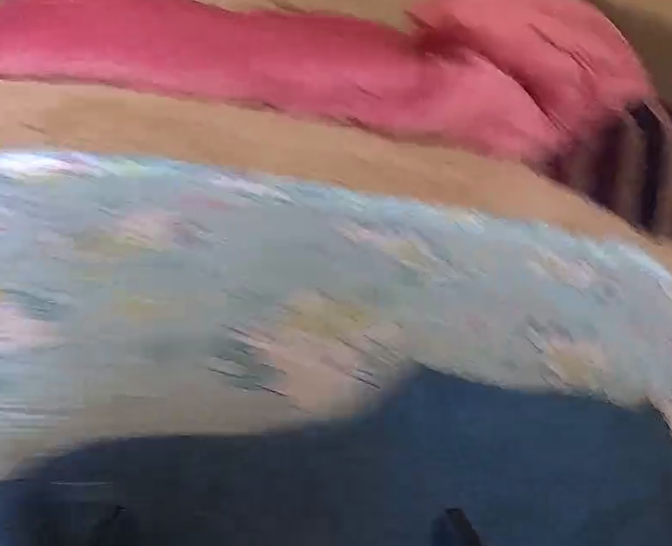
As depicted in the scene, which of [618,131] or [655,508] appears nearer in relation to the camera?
[655,508]

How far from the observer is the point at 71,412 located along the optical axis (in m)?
0.24

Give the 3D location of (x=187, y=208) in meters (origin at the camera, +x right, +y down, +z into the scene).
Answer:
(-0.135, -0.063, 0.470)

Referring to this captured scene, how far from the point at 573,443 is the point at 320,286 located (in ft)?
0.71

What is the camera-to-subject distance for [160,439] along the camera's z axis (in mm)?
225

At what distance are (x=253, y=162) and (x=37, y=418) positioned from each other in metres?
0.44

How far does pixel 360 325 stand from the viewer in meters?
0.37

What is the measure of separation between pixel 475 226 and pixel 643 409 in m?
0.30

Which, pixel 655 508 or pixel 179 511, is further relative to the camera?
pixel 655 508

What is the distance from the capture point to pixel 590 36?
3.256ft

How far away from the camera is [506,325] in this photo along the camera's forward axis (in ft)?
1.40

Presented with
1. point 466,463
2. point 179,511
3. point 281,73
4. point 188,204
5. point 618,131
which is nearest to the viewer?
point 179,511

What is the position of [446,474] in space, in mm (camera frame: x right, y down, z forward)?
(58, 101, 249)

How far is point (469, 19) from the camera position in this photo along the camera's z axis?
0.88m

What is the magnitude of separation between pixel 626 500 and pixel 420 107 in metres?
0.73

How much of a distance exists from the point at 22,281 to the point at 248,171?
311mm

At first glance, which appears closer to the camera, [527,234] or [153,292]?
[153,292]

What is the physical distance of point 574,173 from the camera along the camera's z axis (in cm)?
97.2

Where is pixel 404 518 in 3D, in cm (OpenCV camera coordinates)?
(3.4, 11.2, 22.3)

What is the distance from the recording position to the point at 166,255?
1.297 feet

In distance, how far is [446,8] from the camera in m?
0.90

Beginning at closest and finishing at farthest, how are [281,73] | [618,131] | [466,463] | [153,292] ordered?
[466,463], [153,292], [281,73], [618,131]

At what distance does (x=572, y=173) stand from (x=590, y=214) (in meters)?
0.16
